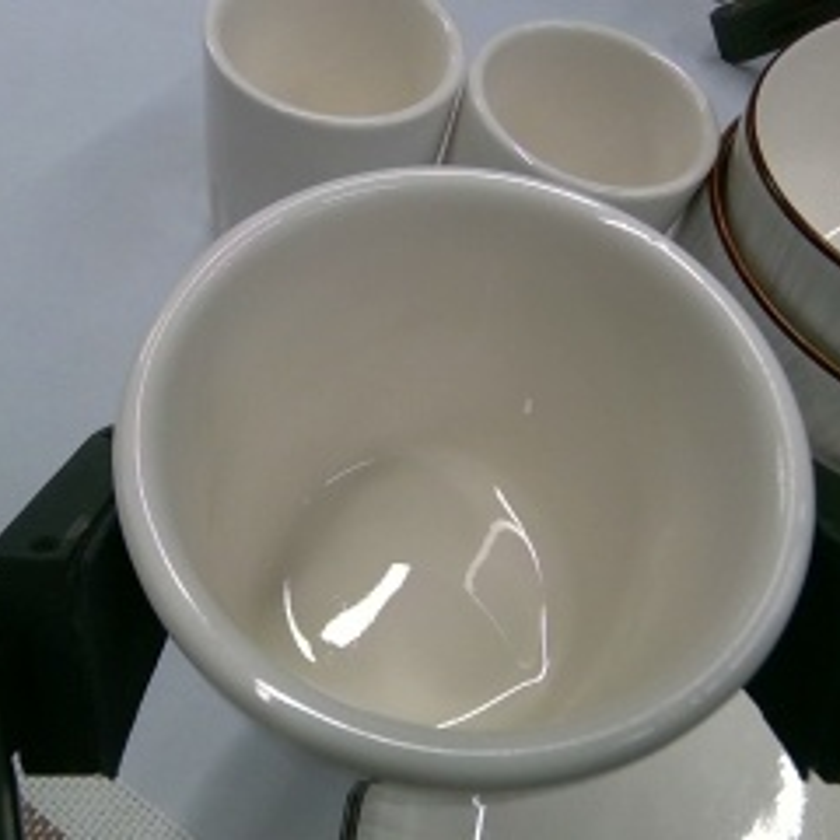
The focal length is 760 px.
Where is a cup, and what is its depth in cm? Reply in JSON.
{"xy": [330, 71], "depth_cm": 21.6}
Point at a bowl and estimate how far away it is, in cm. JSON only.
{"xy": [467, 481], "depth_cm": 11.8}
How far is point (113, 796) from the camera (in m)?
0.158
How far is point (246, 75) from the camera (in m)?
0.201
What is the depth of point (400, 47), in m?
0.202
